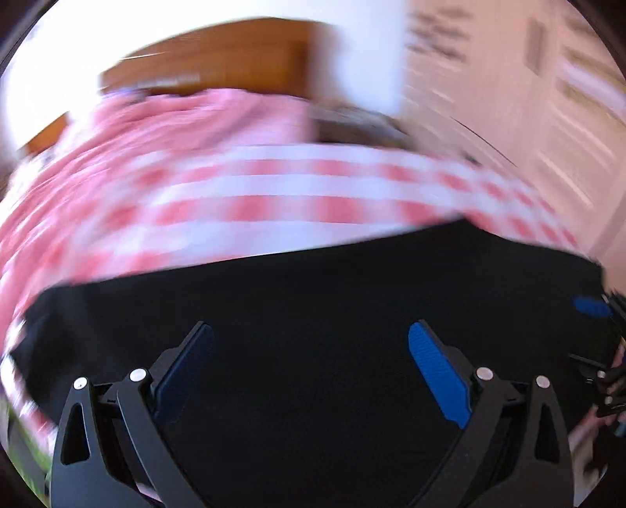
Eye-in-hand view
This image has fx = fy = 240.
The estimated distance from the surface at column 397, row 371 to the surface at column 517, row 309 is 16.4 centimeters.
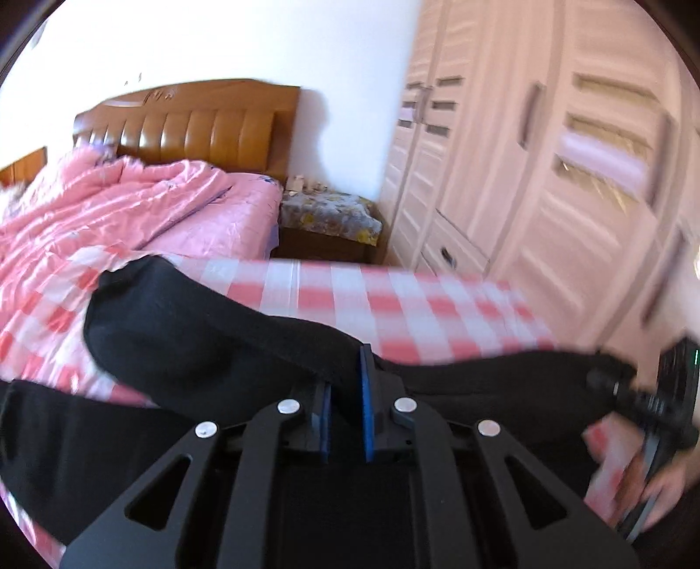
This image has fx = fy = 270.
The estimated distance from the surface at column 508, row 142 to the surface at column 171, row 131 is 168.2 centimeters.
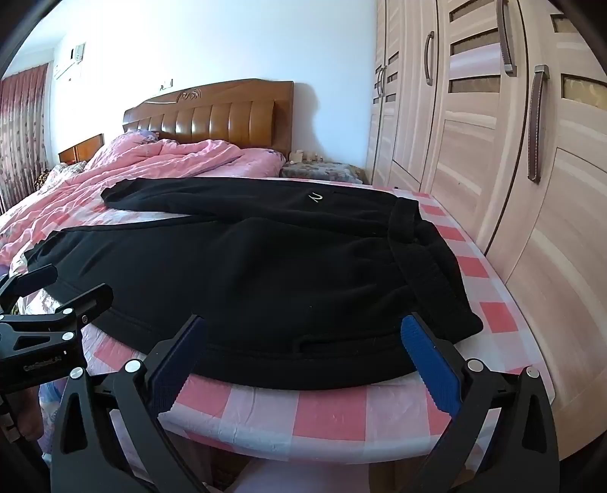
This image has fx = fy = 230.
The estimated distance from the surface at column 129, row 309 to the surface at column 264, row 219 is 23.2 centimeters.
